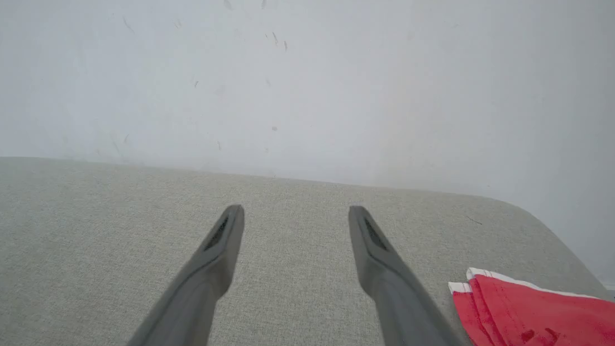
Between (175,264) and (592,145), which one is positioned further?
(592,145)

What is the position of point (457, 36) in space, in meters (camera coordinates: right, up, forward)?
(0.236, 0.216, 0.444)

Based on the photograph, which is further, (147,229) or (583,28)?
(583,28)

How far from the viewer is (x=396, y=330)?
6.6cm

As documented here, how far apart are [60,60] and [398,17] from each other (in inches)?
26.61

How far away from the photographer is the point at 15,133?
668 millimetres

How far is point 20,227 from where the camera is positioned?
11.88 inches

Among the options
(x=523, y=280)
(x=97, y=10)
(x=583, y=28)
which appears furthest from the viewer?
(x=97, y=10)

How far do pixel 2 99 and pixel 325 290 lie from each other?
2.942 feet

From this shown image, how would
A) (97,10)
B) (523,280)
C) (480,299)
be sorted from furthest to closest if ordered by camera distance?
(97,10)
(523,280)
(480,299)

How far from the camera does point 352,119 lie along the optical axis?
0.534 meters

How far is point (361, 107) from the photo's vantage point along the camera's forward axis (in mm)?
519

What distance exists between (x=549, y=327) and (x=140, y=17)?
0.686 meters

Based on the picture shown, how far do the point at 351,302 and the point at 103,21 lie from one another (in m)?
0.641

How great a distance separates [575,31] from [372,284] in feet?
1.874

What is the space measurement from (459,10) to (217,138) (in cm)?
49.0

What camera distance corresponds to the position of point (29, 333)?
0.199 metres

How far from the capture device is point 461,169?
0.553m

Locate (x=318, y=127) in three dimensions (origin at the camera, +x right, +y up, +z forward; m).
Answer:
(0.020, 0.090, 0.550)

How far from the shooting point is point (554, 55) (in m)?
0.437

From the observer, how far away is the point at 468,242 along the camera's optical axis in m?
0.340

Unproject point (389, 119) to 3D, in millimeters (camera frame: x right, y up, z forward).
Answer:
(151, 100, 524)

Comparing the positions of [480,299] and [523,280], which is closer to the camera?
[480,299]
